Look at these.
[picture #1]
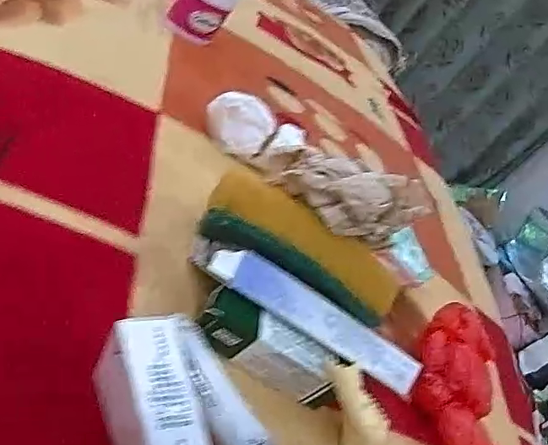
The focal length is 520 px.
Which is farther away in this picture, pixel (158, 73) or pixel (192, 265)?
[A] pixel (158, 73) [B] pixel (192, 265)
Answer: [A]
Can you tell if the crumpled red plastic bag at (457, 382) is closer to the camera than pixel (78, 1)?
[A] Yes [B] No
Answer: [A]
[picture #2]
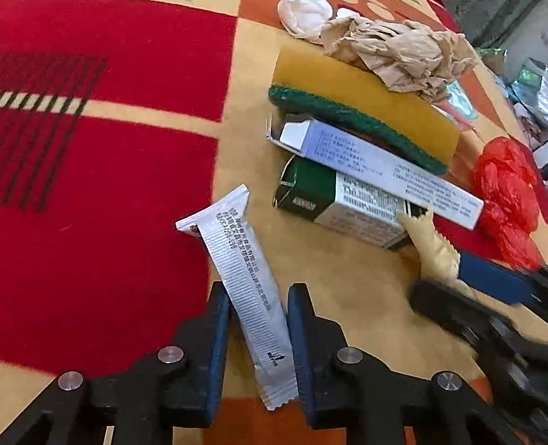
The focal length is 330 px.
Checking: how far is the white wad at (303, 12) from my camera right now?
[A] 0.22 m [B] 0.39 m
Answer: [A]
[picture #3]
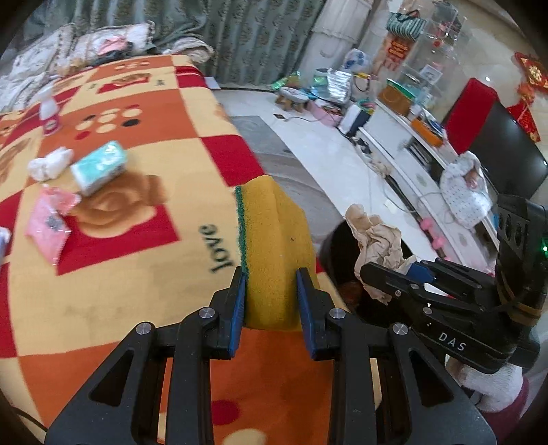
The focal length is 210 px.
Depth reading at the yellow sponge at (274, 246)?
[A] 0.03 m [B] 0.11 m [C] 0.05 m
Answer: [B]
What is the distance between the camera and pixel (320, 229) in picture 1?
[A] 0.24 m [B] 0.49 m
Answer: [A]
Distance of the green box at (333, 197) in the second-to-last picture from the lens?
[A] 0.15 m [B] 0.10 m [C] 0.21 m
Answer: [A]
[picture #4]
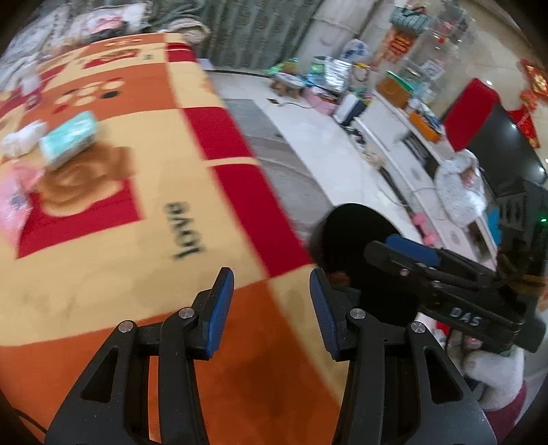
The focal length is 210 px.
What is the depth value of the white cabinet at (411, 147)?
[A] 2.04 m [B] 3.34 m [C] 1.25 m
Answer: [C]
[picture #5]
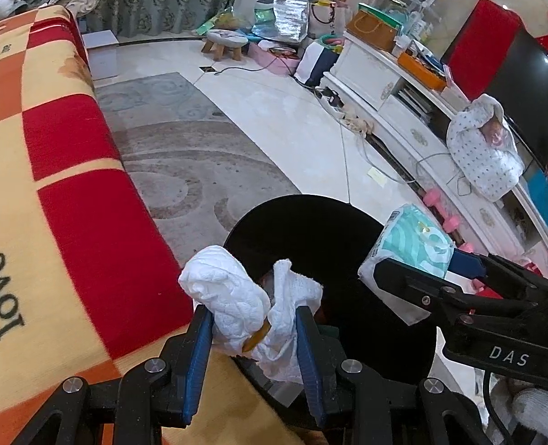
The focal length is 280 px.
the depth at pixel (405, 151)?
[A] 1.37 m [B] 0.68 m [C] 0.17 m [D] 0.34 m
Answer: [A]
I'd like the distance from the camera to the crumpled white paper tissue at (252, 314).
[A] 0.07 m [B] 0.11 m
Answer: [B]
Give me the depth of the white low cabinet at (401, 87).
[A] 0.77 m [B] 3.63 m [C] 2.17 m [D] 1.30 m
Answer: [D]
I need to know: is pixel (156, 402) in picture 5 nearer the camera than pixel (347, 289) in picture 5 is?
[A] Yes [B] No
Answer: [A]
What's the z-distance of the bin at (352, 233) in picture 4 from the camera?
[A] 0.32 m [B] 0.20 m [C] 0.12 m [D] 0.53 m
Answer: [A]
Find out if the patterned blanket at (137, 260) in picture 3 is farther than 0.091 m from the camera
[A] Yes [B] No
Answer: [A]
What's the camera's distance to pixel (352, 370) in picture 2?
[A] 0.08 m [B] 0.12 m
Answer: [A]
